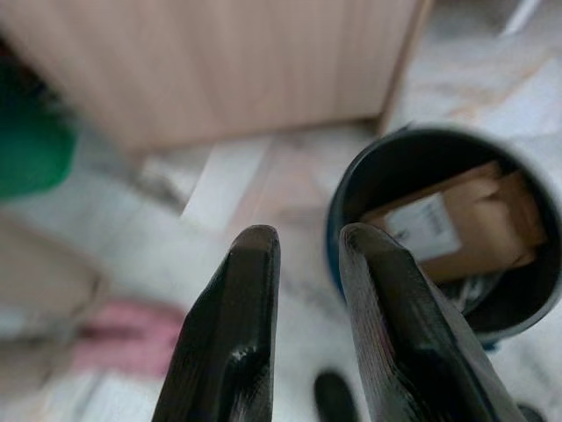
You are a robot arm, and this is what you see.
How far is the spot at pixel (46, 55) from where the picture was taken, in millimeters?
About 507 mm from the camera.
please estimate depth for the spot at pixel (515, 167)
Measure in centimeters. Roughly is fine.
That's 50 cm.
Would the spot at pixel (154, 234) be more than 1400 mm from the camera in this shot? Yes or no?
No.
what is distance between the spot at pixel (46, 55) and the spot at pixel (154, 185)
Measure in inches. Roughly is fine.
14 in or so.
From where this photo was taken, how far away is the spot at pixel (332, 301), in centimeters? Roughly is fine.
Estimated at 70 cm.
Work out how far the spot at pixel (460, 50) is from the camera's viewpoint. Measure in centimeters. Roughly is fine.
91 cm, roughly.
